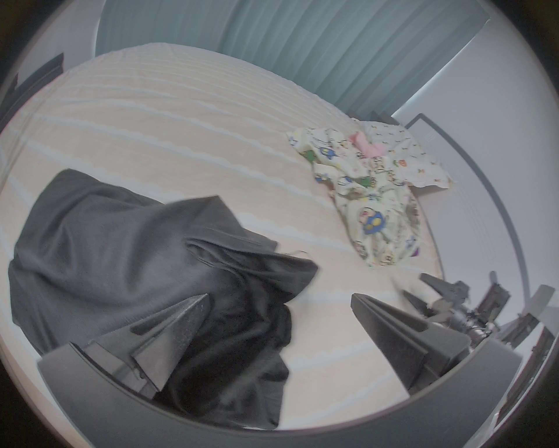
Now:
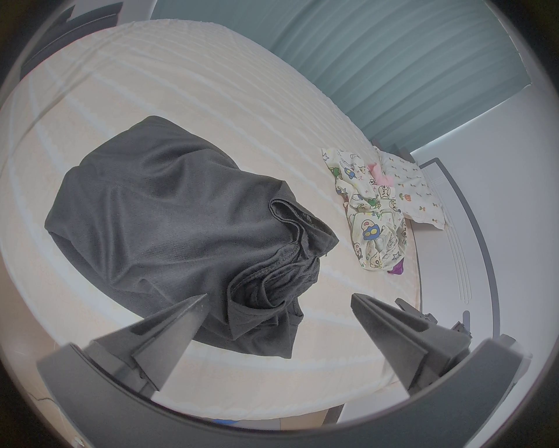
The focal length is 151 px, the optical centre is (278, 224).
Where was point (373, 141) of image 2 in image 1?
[349, 113]
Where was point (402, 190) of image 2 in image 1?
[395, 157]
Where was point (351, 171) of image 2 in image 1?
[330, 150]
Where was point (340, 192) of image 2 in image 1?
[321, 179]
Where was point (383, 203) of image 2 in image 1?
[380, 179]
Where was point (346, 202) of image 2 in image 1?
[332, 190]
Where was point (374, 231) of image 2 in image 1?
[377, 221]
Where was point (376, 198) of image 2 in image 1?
[369, 175]
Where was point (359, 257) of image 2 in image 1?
[364, 257]
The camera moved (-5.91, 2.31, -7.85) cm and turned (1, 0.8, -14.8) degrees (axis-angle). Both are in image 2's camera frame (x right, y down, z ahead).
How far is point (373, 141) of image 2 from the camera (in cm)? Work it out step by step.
In image 1: (349, 113)
Lens distortion: too large to triangulate
Depth ≈ 126.2 cm
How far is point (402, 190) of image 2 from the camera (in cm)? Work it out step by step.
In image 1: (395, 157)
Lens distortion: too large to triangulate
Depth ≈ 72.7 cm
